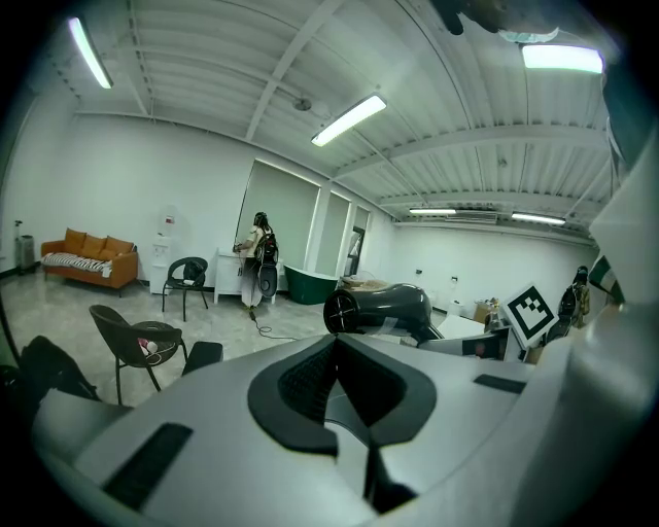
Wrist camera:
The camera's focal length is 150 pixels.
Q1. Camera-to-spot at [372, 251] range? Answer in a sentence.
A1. The distance from the camera to the spot at [372, 251] is 4.68 m.

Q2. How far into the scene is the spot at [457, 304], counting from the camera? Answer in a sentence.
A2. The range from the camera to the spot at [457, 304] is 3.10 m.

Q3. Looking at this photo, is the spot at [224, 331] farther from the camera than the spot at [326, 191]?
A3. no

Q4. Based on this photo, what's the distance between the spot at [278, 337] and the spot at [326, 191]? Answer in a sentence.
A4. The actual distance between the spot at [278, 337] and the spot at [326, 191] is close to 3.08 m.

